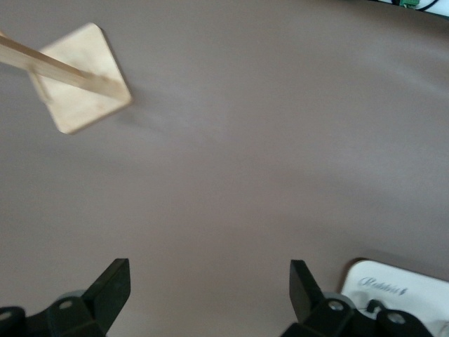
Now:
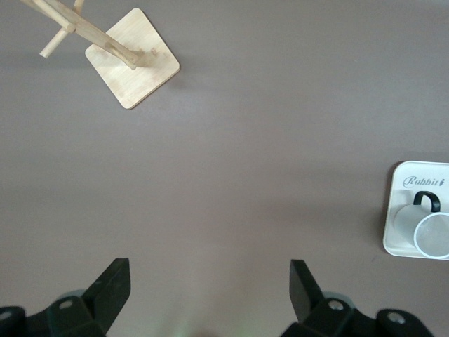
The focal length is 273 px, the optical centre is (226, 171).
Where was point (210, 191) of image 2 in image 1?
[140, 244]
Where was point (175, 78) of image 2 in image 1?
[125, 112]
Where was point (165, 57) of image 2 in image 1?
[116, 86]
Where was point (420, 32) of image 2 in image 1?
[407, 119]
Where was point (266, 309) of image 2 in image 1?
out of view
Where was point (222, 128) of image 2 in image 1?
[166, 177]
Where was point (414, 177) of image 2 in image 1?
[373, 279]
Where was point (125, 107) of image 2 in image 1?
[62, 131]
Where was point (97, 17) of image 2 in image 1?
[48, 23]
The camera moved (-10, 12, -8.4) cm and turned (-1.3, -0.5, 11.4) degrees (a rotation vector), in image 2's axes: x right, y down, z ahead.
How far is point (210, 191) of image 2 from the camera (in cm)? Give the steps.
Match in image 1: (140, 244)
Lens distortion: small
With the camera's turn undone = (140, 244) rotated by (1.3, 0.5, -11.4) degrees = (158, 252)
Parallax in y = 252 - 191 = 61 px
Pixels from centre = 252 - 171 = 81 px
Depth = (focal length · move down - pixels from centre · move ahead) / parallax = (273 · 12 - 81 · (-8.4)) / 61 = (3276 - (-680.4)) / 61 = 3956.4 / 61 = 64.9 cm
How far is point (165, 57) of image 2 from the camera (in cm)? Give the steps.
Match in image 1: (116, 86)
Lens distortion: small
With the camera's turn undone = (116, 86) rotated by (1.3, 0.5, -11.4) degrees = (103, 103)
Parallax in x = 103 - 165 = -62 px
Pixels from centre = 103 - 226 = -123 px
Depth = (focal length · move right - pixels from centre · move ahead) / parallax = (273 · (-10) - (-123) · (-8.4)) / (-62) = (-2730 - 1033.2) / (-62) = -3763.2 / (-62) = 60.7 cm
